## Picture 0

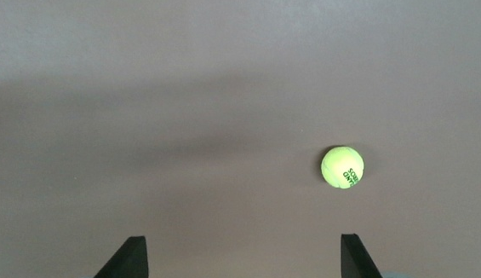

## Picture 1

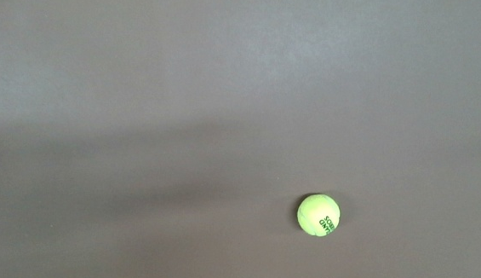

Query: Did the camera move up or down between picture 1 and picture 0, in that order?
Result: down
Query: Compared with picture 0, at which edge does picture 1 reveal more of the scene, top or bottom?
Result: top
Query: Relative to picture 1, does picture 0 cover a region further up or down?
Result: down
